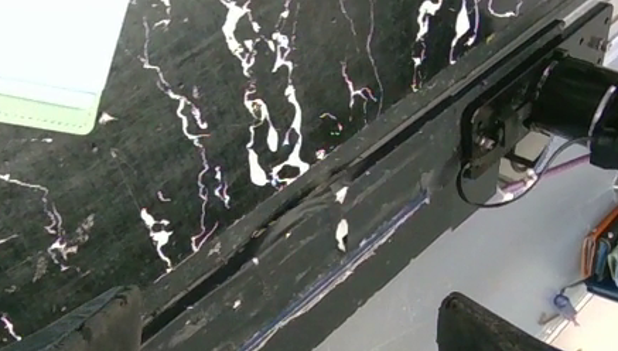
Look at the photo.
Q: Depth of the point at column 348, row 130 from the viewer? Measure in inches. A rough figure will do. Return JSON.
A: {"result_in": 15}
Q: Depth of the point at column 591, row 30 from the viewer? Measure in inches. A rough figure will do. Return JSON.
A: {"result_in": 21}
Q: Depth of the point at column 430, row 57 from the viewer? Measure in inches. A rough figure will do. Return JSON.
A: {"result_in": 16}
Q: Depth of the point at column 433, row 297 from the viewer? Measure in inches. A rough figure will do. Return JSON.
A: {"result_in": 22}
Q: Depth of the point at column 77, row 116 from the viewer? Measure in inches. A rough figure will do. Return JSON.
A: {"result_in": 10}
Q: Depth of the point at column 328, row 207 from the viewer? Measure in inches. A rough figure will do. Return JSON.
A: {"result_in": 16}
